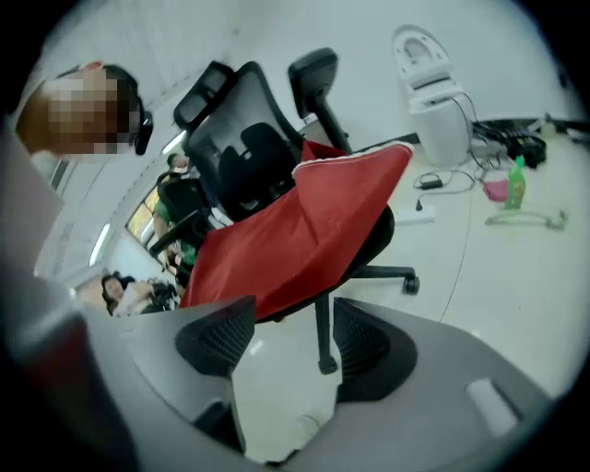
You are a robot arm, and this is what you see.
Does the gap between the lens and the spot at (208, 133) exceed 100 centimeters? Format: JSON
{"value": false}

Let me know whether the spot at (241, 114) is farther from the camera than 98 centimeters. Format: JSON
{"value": false}

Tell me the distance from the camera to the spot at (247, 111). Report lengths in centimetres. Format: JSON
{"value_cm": 40.9}

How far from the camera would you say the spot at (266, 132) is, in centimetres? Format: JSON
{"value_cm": 43.0}

